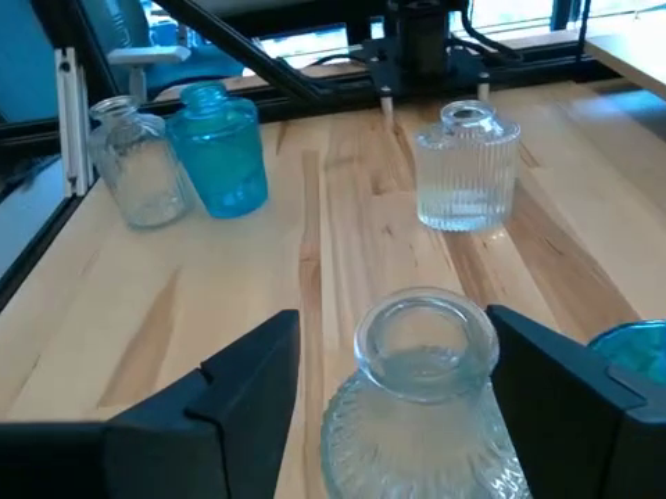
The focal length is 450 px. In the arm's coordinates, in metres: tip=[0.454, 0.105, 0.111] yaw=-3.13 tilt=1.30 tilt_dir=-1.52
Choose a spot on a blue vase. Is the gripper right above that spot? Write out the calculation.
Blue vase: at (214, 125)
Going straight down, the gripper lands: below the image
Error right in the image ≈ -0.116 m
Error up in the image ≈ 0.240 m
Image right, in the arm's axes = (cos(yaw), sin(yaw)) = (cos(-3.13), sin(-3.13)) = (-1.000, -0.012)
Image up, in the arm's axes = (-sin(yaw), cos(yaw)) = (0.012, -1.000)
Move = error right · image right + error up · image up = -0.116 · (-1.000, -0.012) + 0.240 · (0.012, -1.000) = (0.119, -0.239) m
Goal = tip + move = (0.454, 0.105) + (0.119, -0.239) = (0.573, -0.134) m
Length of the move = √(0.119² + (-0.239)²) = 0.267 m
Lined up (within 0.02 m)? 0.267 ≥ 0.02, so no
